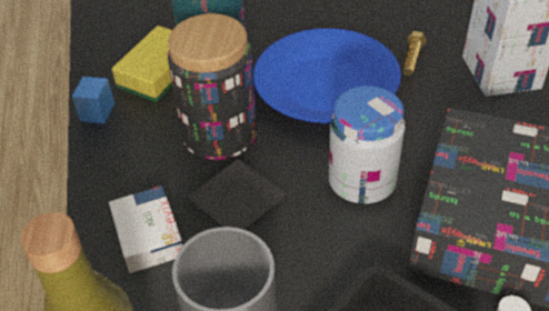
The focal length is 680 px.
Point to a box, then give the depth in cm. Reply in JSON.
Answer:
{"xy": [515, 24], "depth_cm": 70.3}

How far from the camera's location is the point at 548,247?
556 mm

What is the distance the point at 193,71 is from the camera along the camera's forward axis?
633mm

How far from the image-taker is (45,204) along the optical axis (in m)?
1.741

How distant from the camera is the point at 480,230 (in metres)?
0.569

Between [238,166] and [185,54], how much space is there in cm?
13.7

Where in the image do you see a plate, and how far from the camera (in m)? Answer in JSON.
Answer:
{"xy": [321, 71], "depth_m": 0.805}

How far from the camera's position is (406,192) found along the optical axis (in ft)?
2.230

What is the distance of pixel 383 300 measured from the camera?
0.588m

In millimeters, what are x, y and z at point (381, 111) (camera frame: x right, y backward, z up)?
(95, -613, 39)

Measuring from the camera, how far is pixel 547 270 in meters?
0.555

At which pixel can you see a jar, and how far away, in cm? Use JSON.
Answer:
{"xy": [213, 86], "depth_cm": 63.8}

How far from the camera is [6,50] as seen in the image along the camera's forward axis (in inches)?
87.00

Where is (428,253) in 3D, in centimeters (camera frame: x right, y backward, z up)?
(13.1, -59.0, -8.4)
